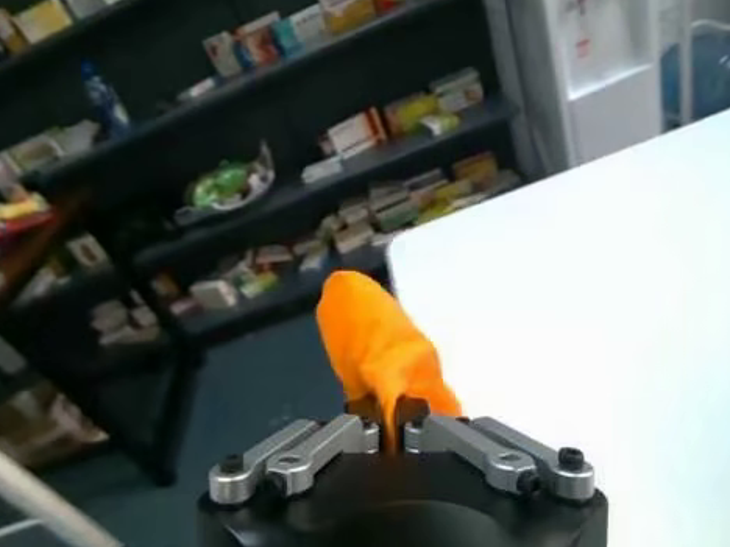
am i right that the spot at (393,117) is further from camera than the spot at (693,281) yes
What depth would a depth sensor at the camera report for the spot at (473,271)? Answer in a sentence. The camera sees the spot at (473,271) at a depth of 0.51 m.
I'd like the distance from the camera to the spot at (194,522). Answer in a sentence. Looking through the camera, the spot at (194,522) is about 1.43 m away.
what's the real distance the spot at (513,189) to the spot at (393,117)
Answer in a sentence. The direct distance between the spot at (513,189) and the spot at (393,117) works out to 0.51 m.
